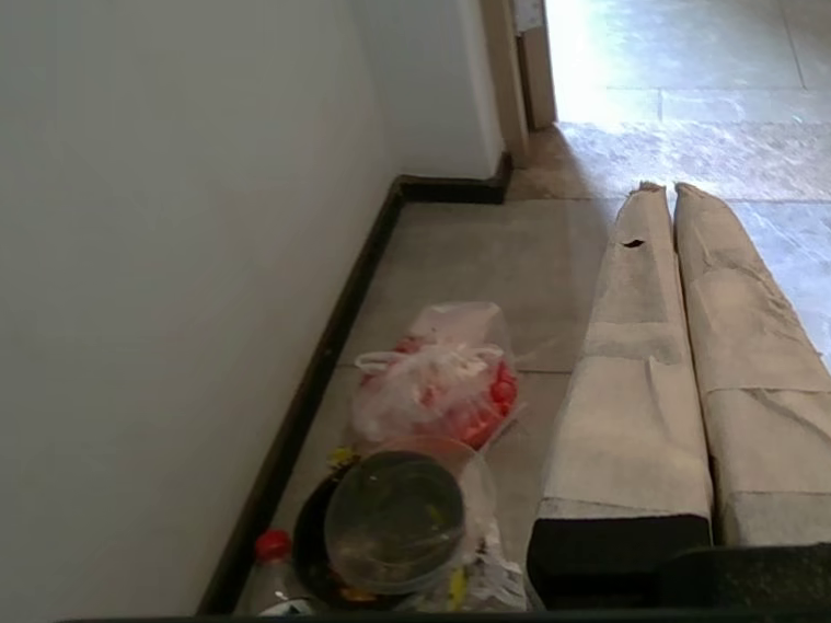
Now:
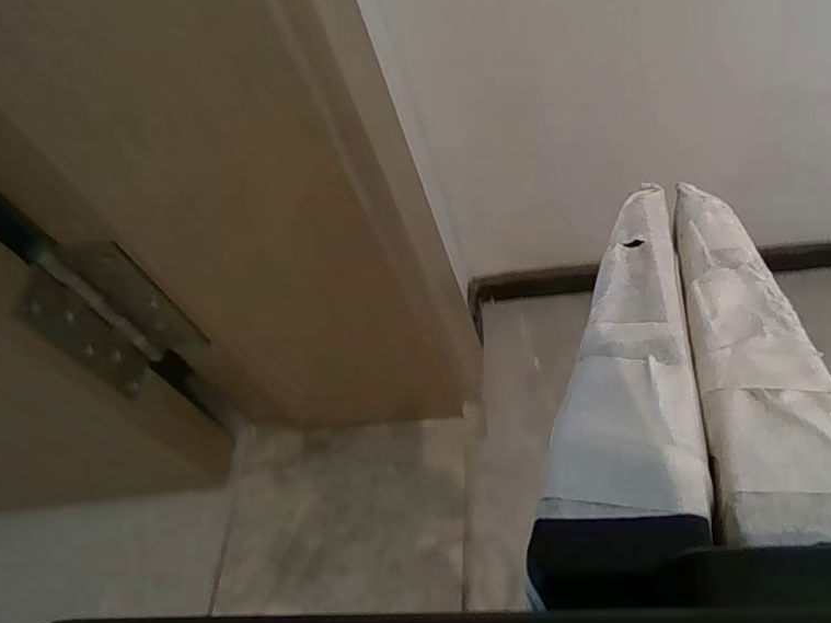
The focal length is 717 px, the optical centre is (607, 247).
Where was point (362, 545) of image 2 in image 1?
out of view
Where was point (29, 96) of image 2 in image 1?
out of view
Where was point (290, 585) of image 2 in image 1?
out of view
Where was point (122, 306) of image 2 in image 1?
out of view
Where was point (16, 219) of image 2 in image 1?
out of view
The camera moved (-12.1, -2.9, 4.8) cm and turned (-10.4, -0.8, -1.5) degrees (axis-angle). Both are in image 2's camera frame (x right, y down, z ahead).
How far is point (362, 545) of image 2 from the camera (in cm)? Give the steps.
Same point in image 1: out of view, so can't triangulate
Estimated depth ≈ 70.9 cm
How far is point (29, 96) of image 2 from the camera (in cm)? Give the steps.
Same point in image 1: out of view, so can't triangulate
Estimated depth ≈ 40.4 cm
